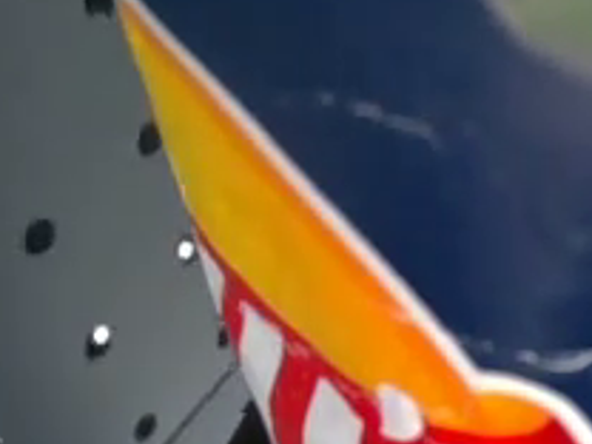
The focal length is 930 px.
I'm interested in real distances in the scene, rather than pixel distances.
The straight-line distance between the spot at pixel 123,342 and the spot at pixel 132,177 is 28 mm.
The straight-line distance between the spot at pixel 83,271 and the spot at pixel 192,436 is 52 mm.
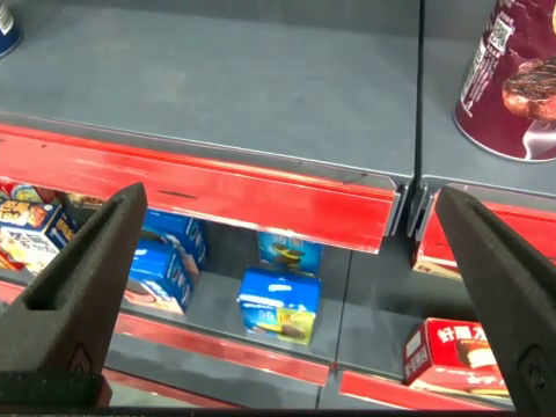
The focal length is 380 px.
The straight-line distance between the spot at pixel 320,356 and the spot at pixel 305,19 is 435 mm.
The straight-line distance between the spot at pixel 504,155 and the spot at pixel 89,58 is 283 mm.
